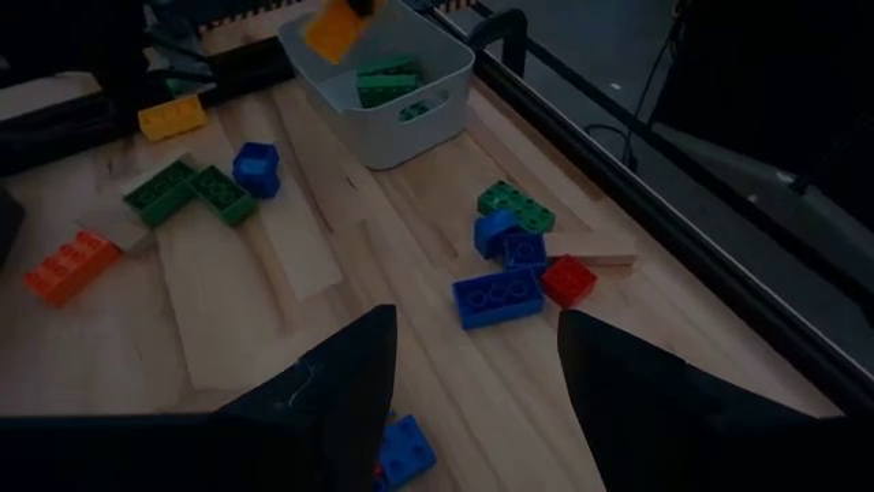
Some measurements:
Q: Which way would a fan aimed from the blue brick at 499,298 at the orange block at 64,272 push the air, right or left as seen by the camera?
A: left
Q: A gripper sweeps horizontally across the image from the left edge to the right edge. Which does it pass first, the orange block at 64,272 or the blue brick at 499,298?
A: the orange block
